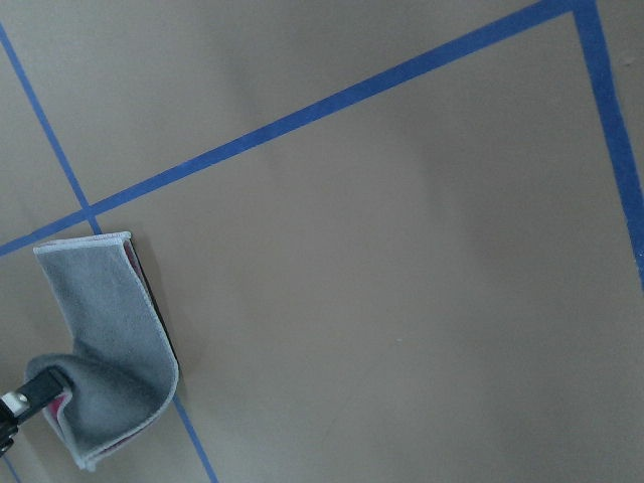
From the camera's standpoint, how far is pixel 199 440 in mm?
449

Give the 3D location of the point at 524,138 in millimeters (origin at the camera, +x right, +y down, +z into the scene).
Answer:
(109, -55, 249)

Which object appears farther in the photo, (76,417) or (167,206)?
(76,417)

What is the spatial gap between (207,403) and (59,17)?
343mm

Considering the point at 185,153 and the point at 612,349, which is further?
the point at 185,153

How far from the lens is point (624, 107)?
0.227 metres

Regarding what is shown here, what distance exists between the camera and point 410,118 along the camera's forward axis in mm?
270

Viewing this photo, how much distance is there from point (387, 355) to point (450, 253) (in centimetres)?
9.2

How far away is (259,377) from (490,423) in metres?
0.183

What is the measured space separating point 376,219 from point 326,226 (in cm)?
3.7

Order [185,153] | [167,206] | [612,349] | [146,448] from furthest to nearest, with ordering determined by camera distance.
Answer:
[146,448], [167,206], [185,153], [612,349]

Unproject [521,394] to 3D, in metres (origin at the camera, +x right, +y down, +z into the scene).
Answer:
(0.128, 0.100, 0.298)

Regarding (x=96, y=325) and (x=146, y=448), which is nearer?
(x=96, y=325)

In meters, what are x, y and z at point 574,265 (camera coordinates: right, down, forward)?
(0.141, 0.014, 0.259)

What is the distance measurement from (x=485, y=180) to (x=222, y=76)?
18.3cm

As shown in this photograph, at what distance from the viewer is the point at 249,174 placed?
329 mm

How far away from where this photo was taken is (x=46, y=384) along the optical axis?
388 mm

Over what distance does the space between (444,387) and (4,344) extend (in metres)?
0.513

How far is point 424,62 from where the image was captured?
0.258m

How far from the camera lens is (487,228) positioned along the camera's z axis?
27.3cm

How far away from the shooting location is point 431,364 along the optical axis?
0.318 metres

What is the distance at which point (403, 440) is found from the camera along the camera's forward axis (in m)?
0.349

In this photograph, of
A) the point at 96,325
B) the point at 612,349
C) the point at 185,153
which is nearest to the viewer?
the point at 612,349
